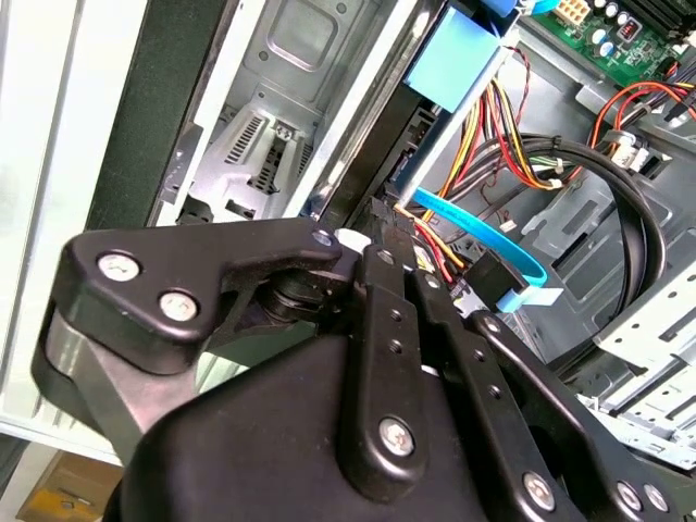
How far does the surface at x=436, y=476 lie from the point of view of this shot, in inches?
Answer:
about 2.7 in
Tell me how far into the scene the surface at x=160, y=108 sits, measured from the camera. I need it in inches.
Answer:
about 5.1 in
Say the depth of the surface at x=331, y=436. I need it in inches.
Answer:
about 2.6 in
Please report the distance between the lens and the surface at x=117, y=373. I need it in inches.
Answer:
about 2.6 in
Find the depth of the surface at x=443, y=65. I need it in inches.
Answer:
about 5.6 in
